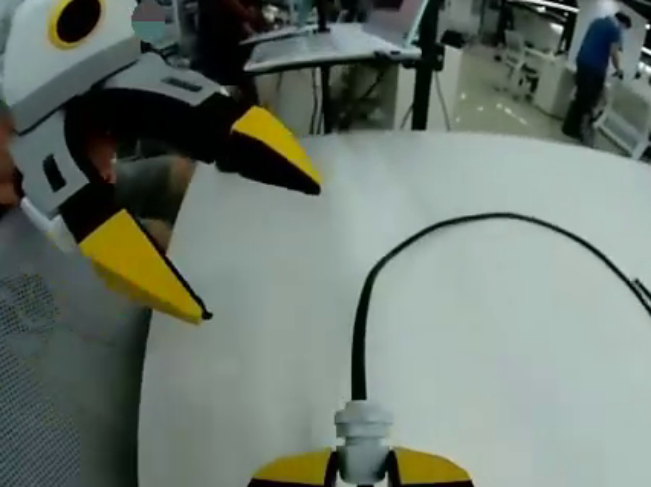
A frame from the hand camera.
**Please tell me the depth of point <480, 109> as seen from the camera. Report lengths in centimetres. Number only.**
300.7

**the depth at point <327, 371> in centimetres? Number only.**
23.0

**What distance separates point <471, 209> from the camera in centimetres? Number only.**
37.1

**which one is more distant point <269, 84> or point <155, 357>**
point <269, 84>

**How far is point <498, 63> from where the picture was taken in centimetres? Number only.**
424.3

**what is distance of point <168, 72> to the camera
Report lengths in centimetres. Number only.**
13.6

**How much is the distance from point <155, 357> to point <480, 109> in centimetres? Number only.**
365.4

